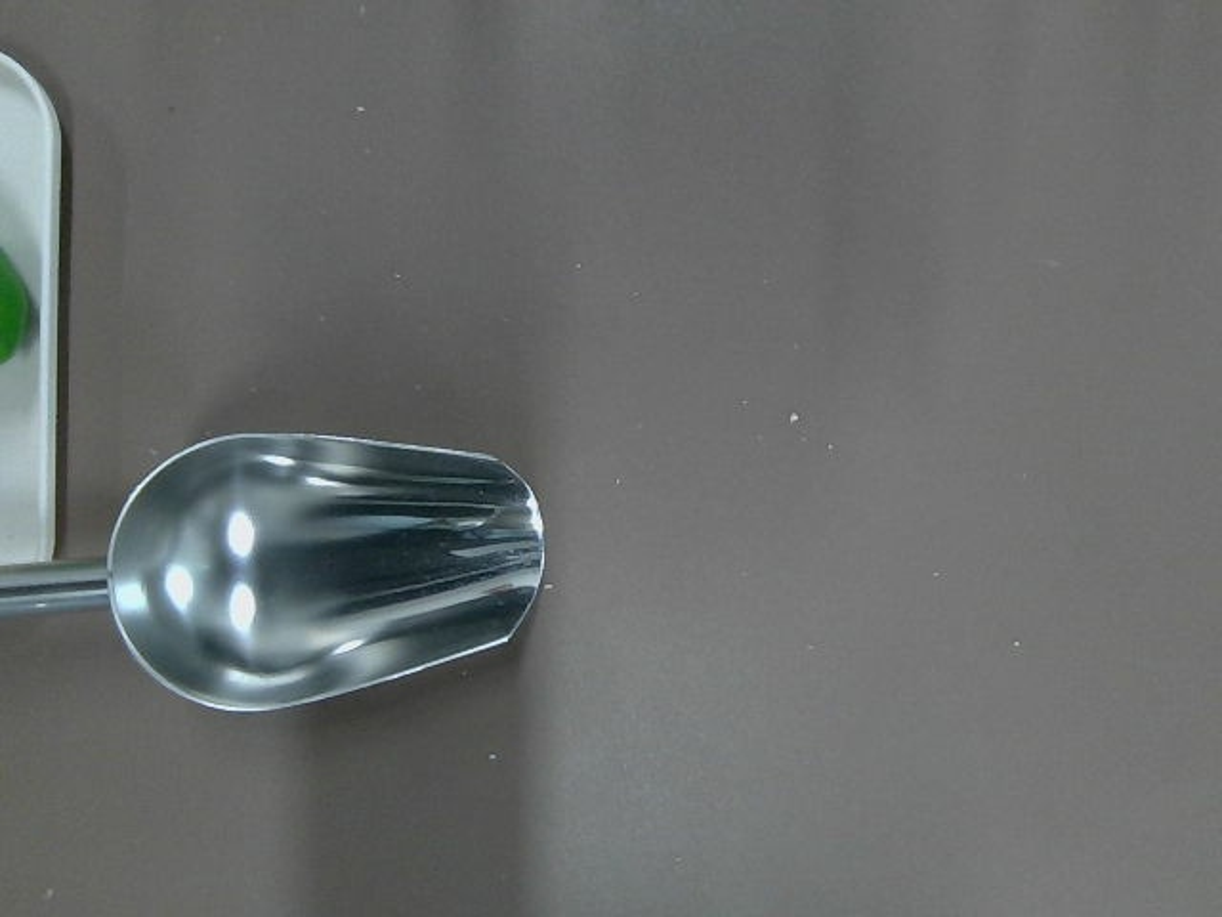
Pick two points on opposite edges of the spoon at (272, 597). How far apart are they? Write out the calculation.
Actual size ≈ 9.6 cm
Opposite edges: (272, 436), (272, 707)
Size in the image = 707 − 436 = 271 px
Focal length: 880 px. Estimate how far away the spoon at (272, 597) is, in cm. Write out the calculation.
Distance from the camera = focal length × actual size / size in the image = 880 × 9.6 / 271 = 31.2 cm
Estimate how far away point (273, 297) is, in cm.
34.0
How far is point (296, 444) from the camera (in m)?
0.309
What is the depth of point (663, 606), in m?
0.339
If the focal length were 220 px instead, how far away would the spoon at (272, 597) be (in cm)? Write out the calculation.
Distance from the camera = focal length × actual size / size in the image = 220 × 9.6 / 271 = 7.8 cm
